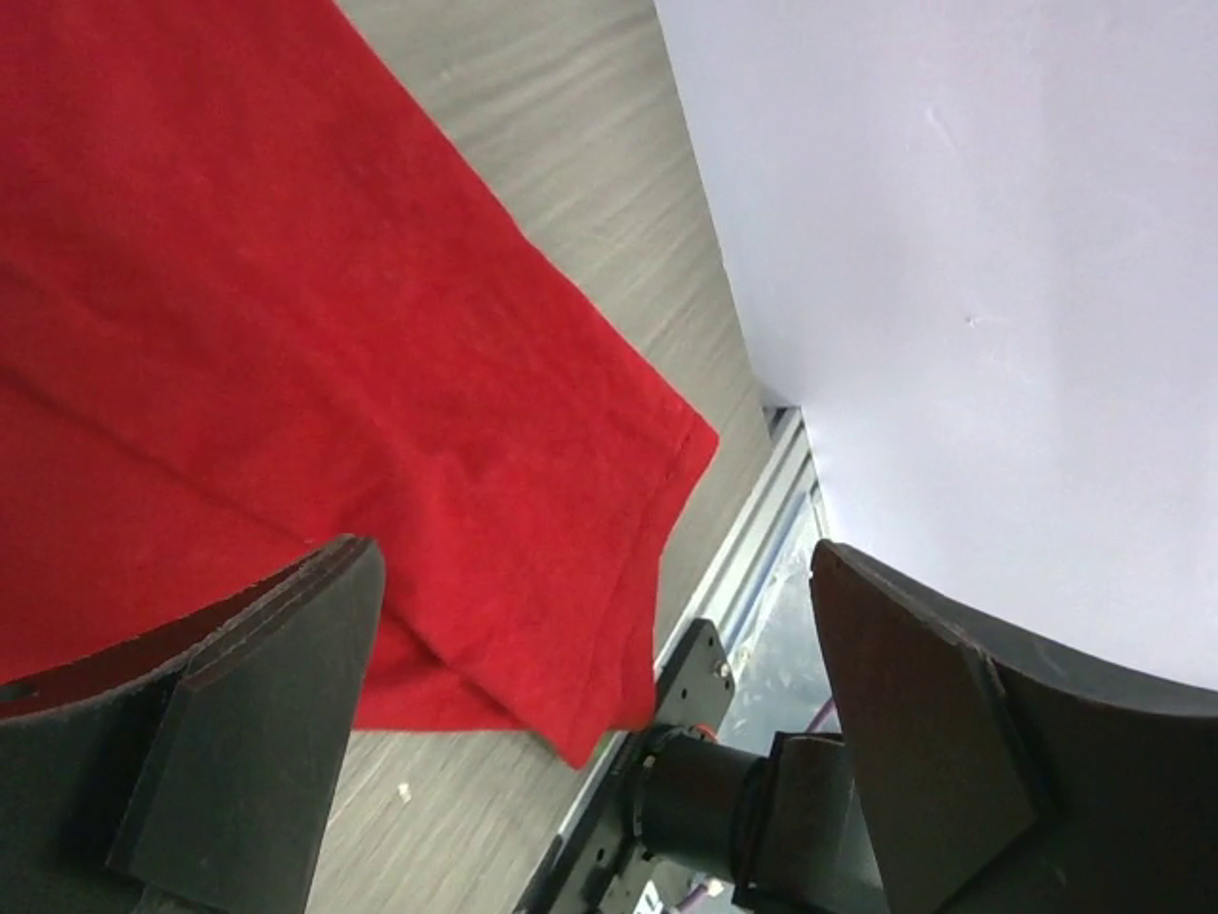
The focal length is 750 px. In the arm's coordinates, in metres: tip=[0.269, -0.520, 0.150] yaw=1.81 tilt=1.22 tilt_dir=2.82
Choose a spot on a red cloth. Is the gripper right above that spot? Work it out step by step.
Red cloth: at (286, 334)
Going straight down, the gripper lands at: (254, 534)
Error right in the image ≈ 0.008 m
Error up in the image ≈ 0.060 m
Image right, in the arm's axes = (cos(yaw), sin(yaw)) = (cos(1.81), sin(1.81)) = (-0.237, 0.972)
Image up, in the arm's axes = (-sin(yaw), cos(yaw)) = (-0.972, -0.237)
Move = error right * image right + error up * image up = 0.008 * (-0.237, 0.972) + 0.060 * (-0.972, -0.237) = (-0.060, -0.006) m
New position = tip + move = (0.269, -0.520) + (-0.060, -0.006) = (0.209, -0.526) m
Distance to move = sqrt((-0.060)^2 + (-0.006)^2) = 0.060 m
Lined up (within 0.02 m)? 0.060 >= 0.02, so no
